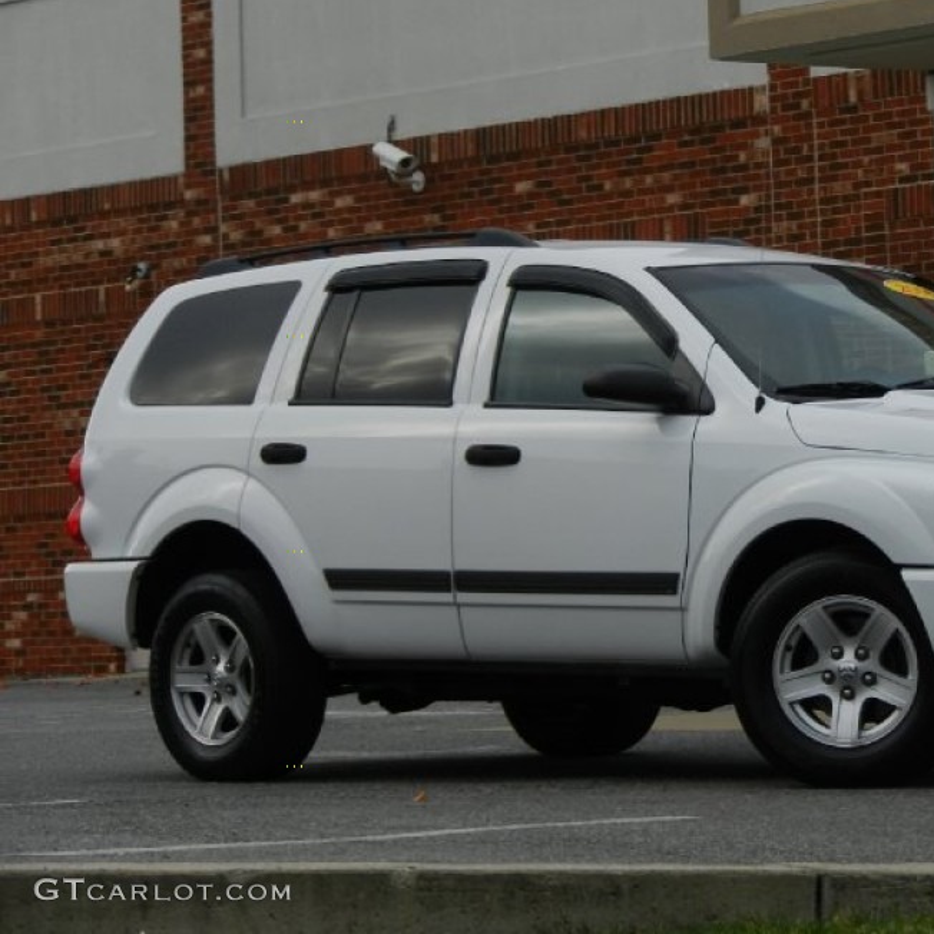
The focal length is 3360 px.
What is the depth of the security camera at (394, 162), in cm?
2521.9
